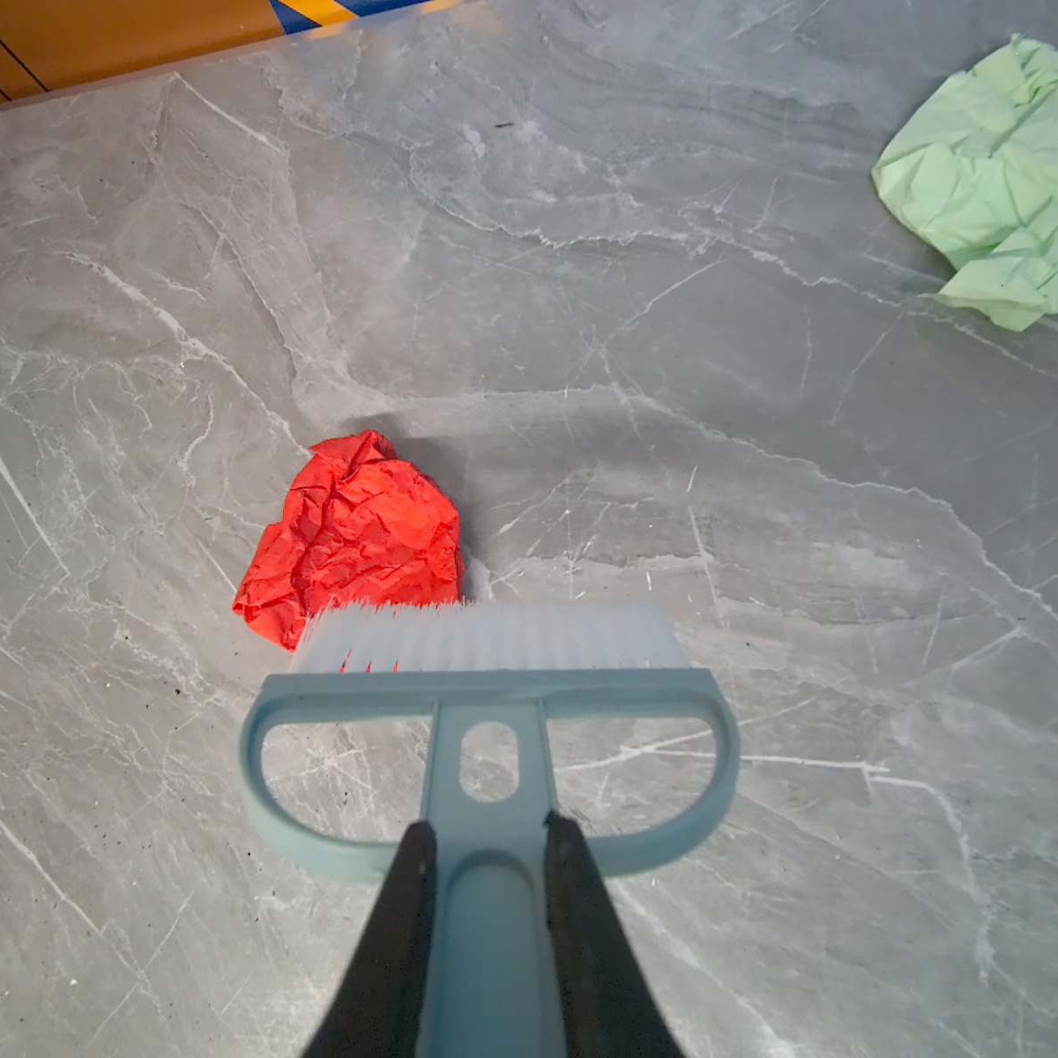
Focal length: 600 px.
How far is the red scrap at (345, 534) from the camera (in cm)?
27.0
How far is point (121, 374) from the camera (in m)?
0.35
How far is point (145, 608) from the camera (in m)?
0.31
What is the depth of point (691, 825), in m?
0.10
